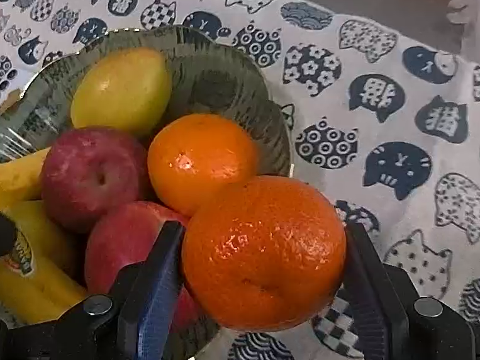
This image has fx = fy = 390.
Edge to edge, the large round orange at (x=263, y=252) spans 4.3 centimetres.
